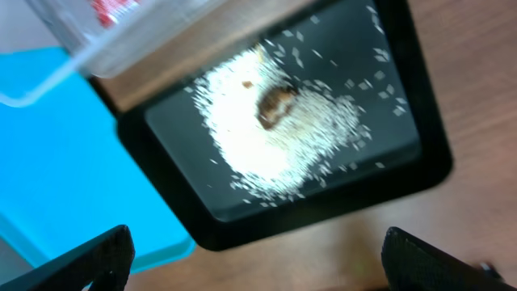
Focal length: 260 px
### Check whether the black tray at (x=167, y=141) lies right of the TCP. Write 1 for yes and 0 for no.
0

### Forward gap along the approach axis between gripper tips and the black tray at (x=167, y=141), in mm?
Approximately 197 millimeters.

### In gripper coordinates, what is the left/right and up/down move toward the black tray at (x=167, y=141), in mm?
Left by 101 millimeters, down by 48 millimeters.

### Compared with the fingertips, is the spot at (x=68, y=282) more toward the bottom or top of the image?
Bottom.

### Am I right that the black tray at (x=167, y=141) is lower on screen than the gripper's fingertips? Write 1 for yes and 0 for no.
0.

